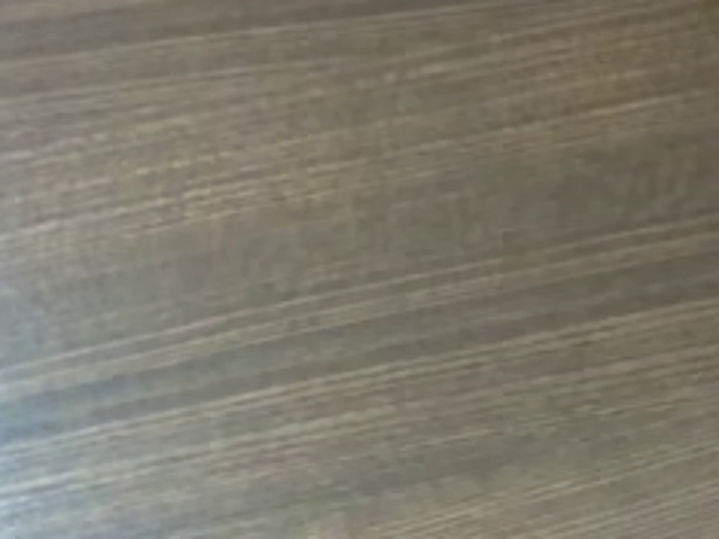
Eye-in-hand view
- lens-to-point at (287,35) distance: 355 mm
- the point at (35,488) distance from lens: 329 mm
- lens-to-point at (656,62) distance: 346 mm
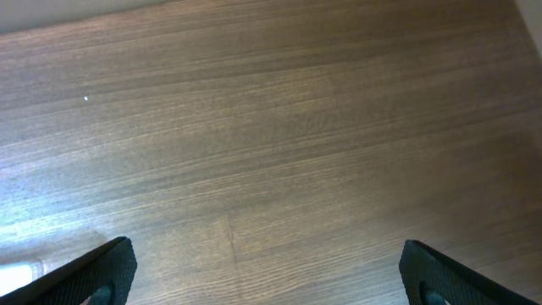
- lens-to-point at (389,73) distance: 369 mm
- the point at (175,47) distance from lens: 352 mm
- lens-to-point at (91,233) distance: 304 mm
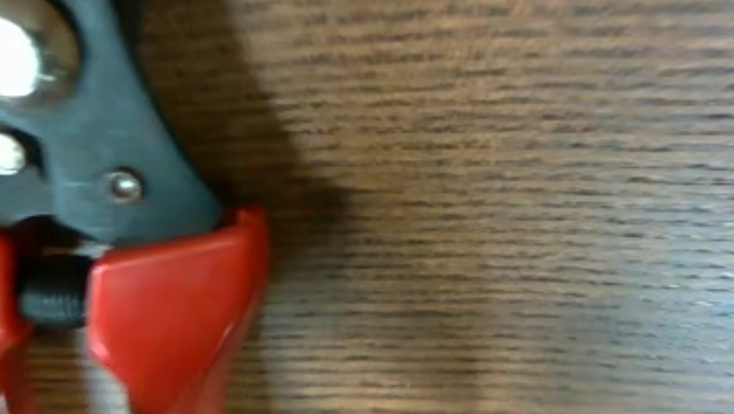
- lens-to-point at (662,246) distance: 93 mm
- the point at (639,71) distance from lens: 82 mm
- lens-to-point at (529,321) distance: 100 mm
